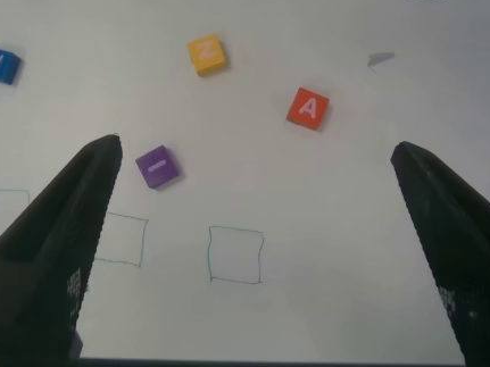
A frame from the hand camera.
Query: I want a half-size crop that excludes the purple block at (156, 164). Which half do I discard, left or right?
(1) left (2) right
Result: 1
Query: Reading the image line by line, starting at the top like a page of text, which of the yellow block at (206, 50) or the purple block at (156, 164) comes later?
(1) the purple block (2) the yellow block
Result: 1
